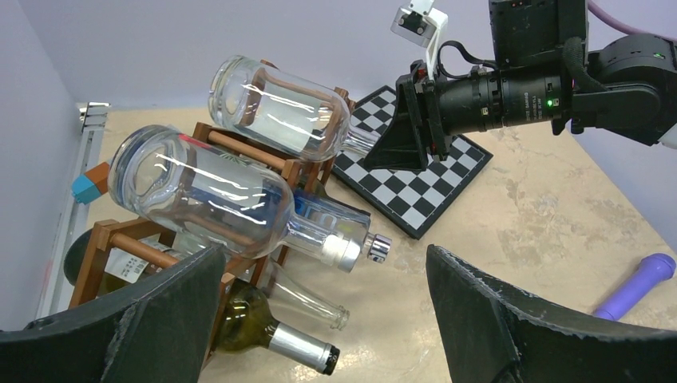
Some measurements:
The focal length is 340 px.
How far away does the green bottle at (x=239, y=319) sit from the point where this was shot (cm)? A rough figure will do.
33 cm

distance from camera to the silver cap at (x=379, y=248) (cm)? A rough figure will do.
43 cm

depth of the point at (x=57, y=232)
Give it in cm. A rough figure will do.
55 cm

